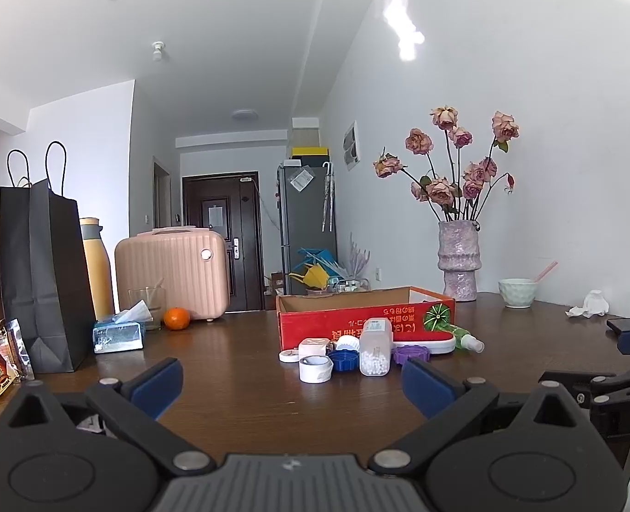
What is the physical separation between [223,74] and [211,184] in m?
2.270

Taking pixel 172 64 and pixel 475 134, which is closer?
pixel 475 134

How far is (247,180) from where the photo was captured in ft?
16.787

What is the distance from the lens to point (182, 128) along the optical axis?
4268mm

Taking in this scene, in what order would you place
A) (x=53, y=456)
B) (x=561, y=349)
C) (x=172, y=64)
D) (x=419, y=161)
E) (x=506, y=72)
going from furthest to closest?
(x=172, y=64)
(x=419, y=161)
(x=506, y=72)
(x=561, y=349)
(x=53, y=456)

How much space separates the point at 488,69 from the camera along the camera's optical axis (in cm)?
96.8

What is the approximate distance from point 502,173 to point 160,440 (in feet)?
3.920

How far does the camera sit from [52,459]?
43 millimetres

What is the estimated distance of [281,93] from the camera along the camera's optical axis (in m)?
3.564

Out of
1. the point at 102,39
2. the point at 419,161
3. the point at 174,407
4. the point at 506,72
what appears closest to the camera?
the point at 174,407

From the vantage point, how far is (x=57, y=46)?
179.0 cm

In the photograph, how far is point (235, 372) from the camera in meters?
0.475

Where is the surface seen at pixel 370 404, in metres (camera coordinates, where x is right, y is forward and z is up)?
(0.064, 0.355, -0.164)

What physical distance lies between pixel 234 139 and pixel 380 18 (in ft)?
11.061

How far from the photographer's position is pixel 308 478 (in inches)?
2.04

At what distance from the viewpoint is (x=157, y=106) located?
11.270 ft

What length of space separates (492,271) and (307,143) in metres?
3.418

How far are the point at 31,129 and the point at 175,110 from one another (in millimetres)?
1771

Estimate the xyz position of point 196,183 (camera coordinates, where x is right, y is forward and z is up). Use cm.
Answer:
(-179.9, 499.4, 113.9)

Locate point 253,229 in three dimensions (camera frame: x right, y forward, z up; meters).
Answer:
(-0.918, 5.130, 0.410)

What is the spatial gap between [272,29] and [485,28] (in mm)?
1965

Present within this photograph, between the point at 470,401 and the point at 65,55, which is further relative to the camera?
the point at 65,55

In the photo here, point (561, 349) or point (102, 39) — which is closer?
point (561, 349)
